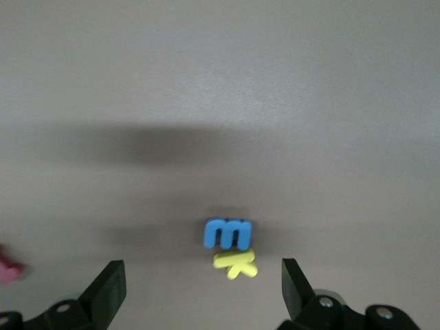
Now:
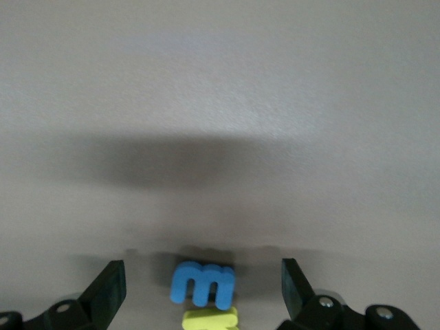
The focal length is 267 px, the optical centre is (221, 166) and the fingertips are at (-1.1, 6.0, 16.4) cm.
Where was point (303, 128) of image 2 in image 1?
[296, 112]
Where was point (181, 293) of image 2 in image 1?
[212, 239]
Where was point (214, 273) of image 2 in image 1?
[235, 223]
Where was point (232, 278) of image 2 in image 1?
[249, 226]
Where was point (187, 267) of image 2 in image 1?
[215, 220]
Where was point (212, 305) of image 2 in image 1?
[234, 248]
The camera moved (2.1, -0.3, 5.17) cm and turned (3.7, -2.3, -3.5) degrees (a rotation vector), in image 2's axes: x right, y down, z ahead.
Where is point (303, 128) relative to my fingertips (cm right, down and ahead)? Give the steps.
In image 1: (296, 112)
Lens distortion: small
With the camera's turn undone = (296, 112) rotated by (-3.7, 2.3, 3.5) degrees = (310, 134)
Shift in x = 310 - 303 = 7 px, too small to triangulate
Depth by eye: about 15.6 cm
Right of the camera = (x - centre x) * depth / focal length = (303 - 221) * 15.6 / 267 = 4.8 cm
Down from the camera = (y - centre y) * depth / focal length = (128 - 166) * 15.6 / 267 = -2.2 cm
Offset = (right, down, depth) - fingertips = (4.8, -2.2, 15.6) - (-1.1, 6.0, 16.4) = (5.9, -8.2, -0.8) cm
Is that point where the fingertips would close? no
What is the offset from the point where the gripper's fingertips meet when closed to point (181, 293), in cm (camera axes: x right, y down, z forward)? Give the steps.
In image 1: (212, 239)
Lens distortion: small
With the camera's turn undone = (212, 239) rotated by (-3.7, 2.3, 3.5) degrees = (218, 257)
Shift in x = 218 - 181 = 37 px
Pixels from centre = 218 - 221 = -3 px
Depth = (focal length * move right - pixels from centre * move ahead) / shift = (267 * 2.1 - (-3) * 5.17) / 37 = (560.7 - (-15.51)) / 37 = 576.21 / 37 = 15.6 cm
Right of the camera = (x - centre x) * depth / focal length = (181 - 221) * 15.6 / 267 = -2.3 cm
Down from the camera = (y - centre y) * depth / focal length = (293 - 166) * 15.6 / 267 = 7.4 cm
Offset = (right, down, depth) - fingertips = (-2.3, 7.4, 15.6) - (-1.1, 6.0, 16.4) = (-1.2, 1.4, -0.8) cm
Is that point where the fingertips would close? maybe
